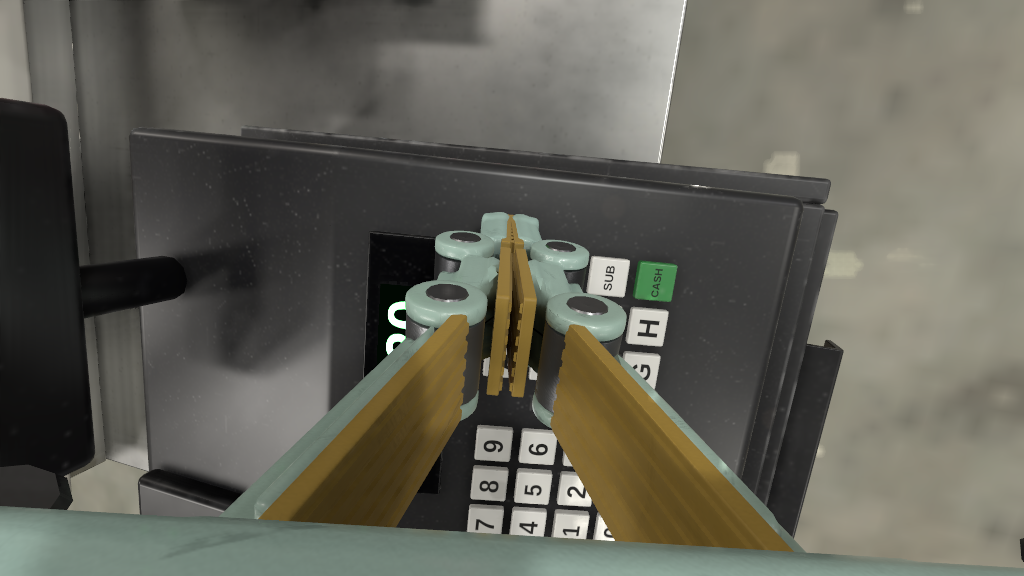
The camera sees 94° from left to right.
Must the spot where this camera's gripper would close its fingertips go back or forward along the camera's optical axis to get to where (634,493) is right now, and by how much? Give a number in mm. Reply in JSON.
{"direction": "back", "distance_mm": 109}

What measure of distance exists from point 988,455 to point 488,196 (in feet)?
4.789

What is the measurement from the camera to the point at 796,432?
0.314 metres

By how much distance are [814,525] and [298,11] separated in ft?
4.947

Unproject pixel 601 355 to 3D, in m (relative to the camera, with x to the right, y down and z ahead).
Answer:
(0.019, 0.015, 0.104)

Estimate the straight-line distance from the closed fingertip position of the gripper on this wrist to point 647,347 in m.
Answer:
0.098

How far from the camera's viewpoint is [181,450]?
0.283 m

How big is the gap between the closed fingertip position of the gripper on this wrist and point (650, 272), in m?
0.080

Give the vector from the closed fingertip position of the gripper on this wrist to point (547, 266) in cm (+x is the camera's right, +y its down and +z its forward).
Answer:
(1.4, 0.3, -4.1)

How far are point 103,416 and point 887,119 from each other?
1.473 metres

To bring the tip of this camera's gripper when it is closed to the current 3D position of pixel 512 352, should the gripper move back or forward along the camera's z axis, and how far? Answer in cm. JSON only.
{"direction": "back", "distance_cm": 5.9}

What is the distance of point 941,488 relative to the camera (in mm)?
1132

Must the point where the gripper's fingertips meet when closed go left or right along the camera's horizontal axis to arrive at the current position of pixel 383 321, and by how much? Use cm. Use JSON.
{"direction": "left", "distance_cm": 6.2}

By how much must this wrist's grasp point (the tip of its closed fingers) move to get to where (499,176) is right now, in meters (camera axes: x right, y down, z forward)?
(-0.004, -0.043, 0.029)

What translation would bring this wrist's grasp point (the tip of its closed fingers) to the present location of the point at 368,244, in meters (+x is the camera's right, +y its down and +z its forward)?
(-0.067, -0.011, 0.031)

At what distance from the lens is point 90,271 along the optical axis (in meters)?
0.218

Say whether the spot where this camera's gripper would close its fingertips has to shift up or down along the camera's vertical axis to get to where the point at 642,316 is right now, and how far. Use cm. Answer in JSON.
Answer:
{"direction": "down", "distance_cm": 2.4}

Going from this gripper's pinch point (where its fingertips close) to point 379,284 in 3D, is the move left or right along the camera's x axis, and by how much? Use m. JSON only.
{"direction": "left", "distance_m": 0.063}

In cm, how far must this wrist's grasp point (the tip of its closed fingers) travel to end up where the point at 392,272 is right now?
6.6

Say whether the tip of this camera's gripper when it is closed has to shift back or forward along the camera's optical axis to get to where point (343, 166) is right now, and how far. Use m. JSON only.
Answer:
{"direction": "forward", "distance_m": 0.024}
